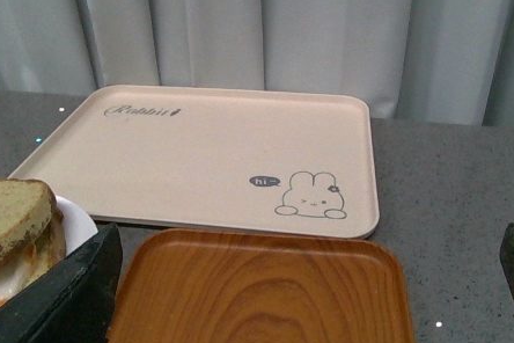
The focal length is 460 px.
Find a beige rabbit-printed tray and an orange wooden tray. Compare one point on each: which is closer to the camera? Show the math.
Beige rabbit-printed tray: pixel (265, 161), depth ≈ 51.1 cm
Orange wooden tray: pixel (229, 316), depth ≈ 34.2 cm
Comparison: 34.2 < 51.1
Answer: orange wooden tray
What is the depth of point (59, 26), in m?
0.604
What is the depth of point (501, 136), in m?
0.554
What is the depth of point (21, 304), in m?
0.073
